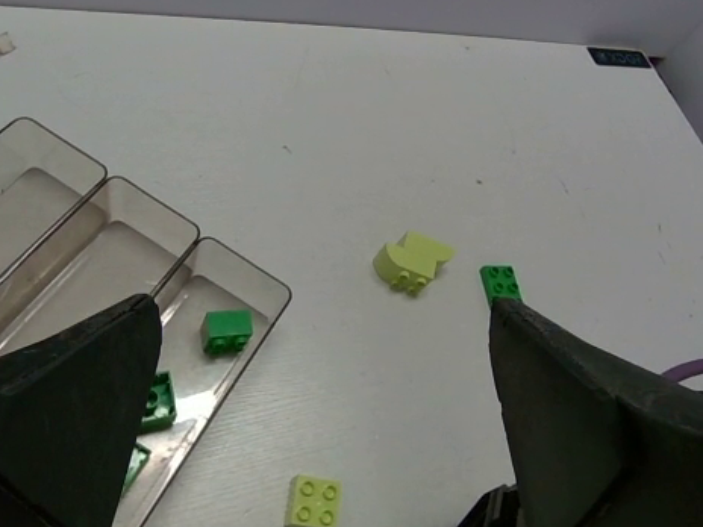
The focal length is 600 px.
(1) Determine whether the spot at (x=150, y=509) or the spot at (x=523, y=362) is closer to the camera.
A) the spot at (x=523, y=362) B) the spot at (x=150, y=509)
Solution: A
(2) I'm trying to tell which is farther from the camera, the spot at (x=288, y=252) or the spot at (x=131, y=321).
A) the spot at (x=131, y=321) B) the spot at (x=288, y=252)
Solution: B
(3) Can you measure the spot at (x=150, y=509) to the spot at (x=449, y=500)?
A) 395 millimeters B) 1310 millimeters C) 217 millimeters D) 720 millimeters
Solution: C
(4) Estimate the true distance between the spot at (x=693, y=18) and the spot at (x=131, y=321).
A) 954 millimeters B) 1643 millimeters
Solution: A
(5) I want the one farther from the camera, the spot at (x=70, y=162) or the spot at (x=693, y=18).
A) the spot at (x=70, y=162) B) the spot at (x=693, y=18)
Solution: B
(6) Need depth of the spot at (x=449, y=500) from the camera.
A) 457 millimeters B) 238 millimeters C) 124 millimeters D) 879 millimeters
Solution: A
